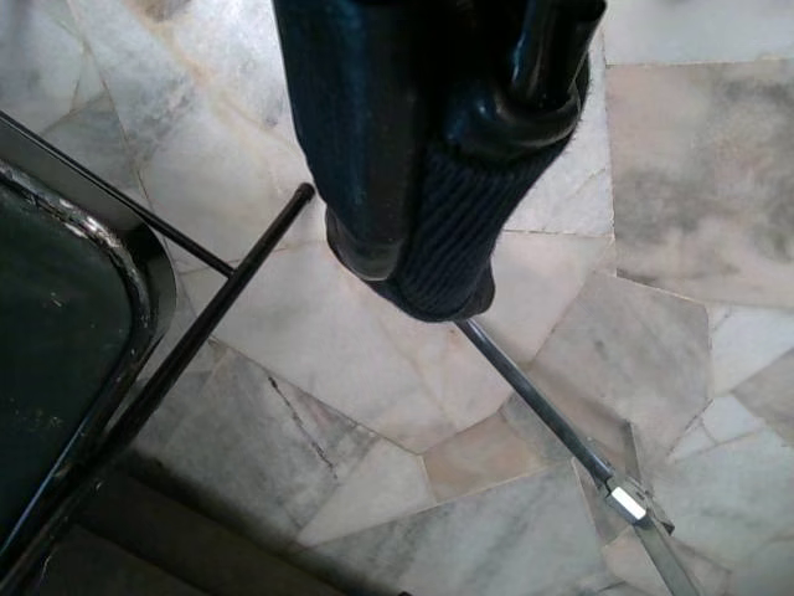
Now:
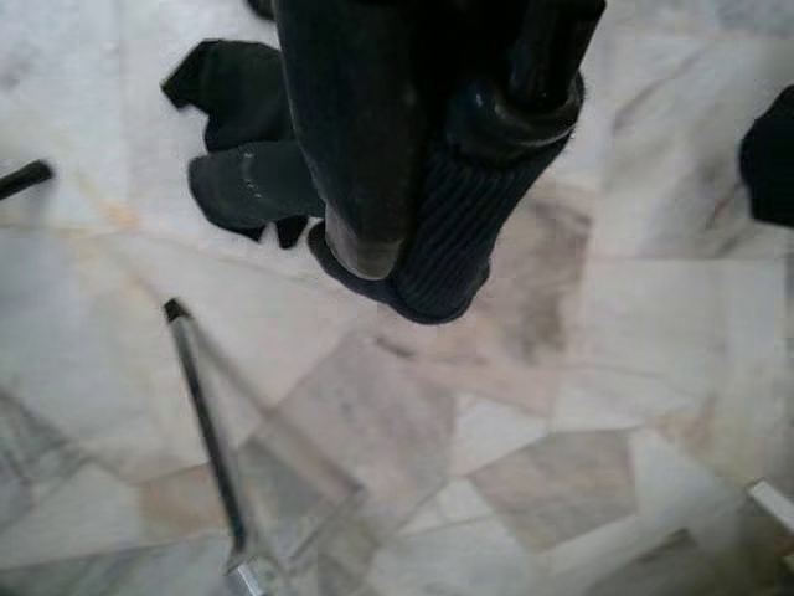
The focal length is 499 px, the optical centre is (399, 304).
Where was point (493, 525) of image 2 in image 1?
[767, 438]
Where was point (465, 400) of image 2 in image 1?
[719, 313]
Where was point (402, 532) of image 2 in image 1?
[671, 458]
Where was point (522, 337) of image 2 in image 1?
[772, 233]
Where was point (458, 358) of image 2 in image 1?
[705, 271]
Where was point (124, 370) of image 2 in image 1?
[396, 352]
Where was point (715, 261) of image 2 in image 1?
out of view
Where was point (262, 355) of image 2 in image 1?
[514, 312]
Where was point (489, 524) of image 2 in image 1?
[763, 437]
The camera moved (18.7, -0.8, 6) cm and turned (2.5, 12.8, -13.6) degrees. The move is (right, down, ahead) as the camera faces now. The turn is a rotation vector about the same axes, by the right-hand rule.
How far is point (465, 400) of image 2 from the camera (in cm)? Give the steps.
Match in image 1: (719, 313)
Lens distortion: small
Without the rotation = (719, 313) rotated by (-2.5, -12.8, 13.6) degrees = (569, 388)
Disparity in x = 569 - 465 = 104 px
Pixels from centre = 569 - 399 = 170 px
Depth = (focal length * move right - pixels from centre * move ahead) / disparity = (499 * 18.7 - 170 * 6) / 104 = (9331.3 - 1020) / 104 = 8311.3 / 104 = 79.9 cm
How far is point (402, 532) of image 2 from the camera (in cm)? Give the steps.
Match in image 1: (671, 458)
Lens distortion: small
Without the rotation = (671, 458) rotated by (-2.5, -12.8, 13.6) degrees = (502, 512)
Disparity in x = 502 - 402 = 100 px
Pixels from centre = 502 - 399 = 103 px
Depth = (focal length * move right - pixels from centre * move ahead) / disparity = (499 * 18.7 - 103 * 6) / 100 = (9331.3 - 618) / 100 = 8713.3 / 100 = 87.1 cm
